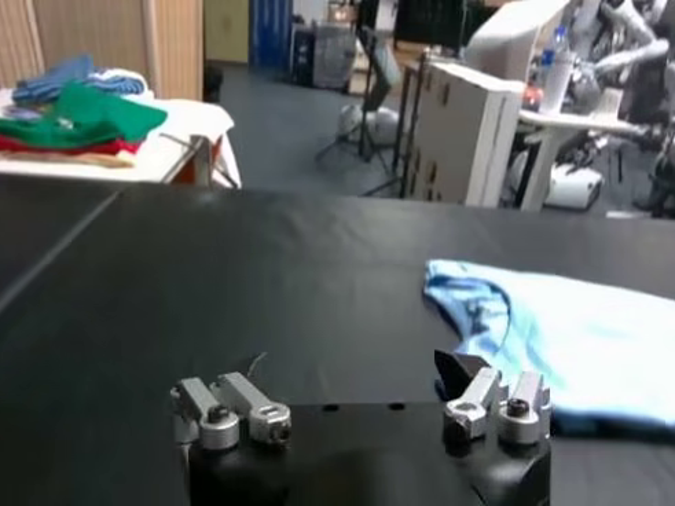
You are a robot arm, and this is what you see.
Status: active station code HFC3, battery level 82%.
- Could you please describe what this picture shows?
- A robot gripper's metal fingers are above a black work surface with a light blue garment on it, in a cluttered room with a pile of colourful clothes and various equipment behind.
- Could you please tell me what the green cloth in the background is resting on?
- A pile of clothes on a white-covered table
- What's the camera depth reading for the T-shirt at column 597, row 351?
- about 15.0 inches
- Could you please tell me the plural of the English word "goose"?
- Geese
- what depth is the point at column 495, row 101 at
- about 51.8 inches
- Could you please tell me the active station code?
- The active station code is HFC3.
- The point at column 57, row 264 is how far from the camera?
- about 18.5 inches
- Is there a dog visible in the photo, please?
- No, there is no dog visible in the photo.
